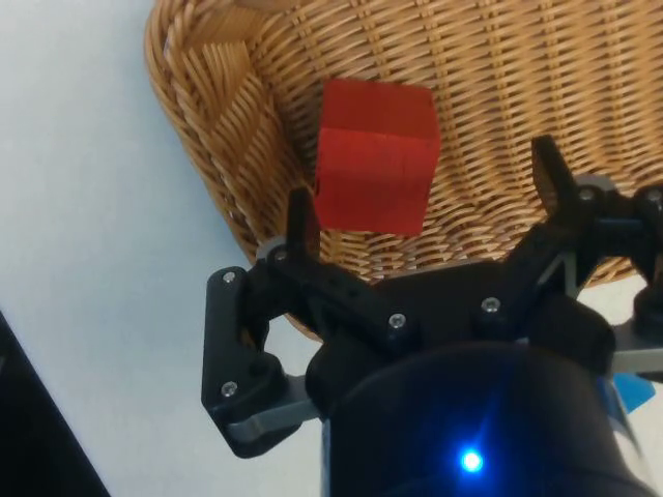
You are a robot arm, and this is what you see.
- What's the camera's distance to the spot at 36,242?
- 37.3 cm
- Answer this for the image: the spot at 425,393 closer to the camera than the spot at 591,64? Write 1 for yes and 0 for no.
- 1
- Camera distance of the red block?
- 25.6 cm
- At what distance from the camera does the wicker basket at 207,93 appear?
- 25.5 cm
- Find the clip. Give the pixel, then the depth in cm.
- clip not visible
